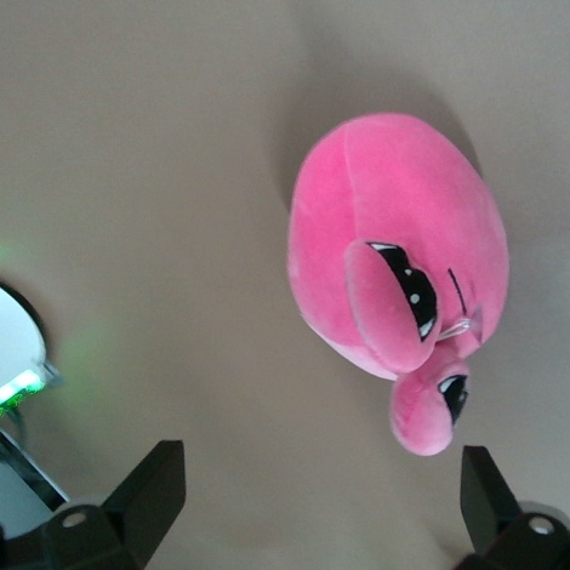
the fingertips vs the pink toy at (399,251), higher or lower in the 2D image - Lower
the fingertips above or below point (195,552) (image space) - Above
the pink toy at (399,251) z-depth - 22.6 centimeters
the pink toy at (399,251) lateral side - Right
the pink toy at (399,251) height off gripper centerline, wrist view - Up by 7.8 centimeters
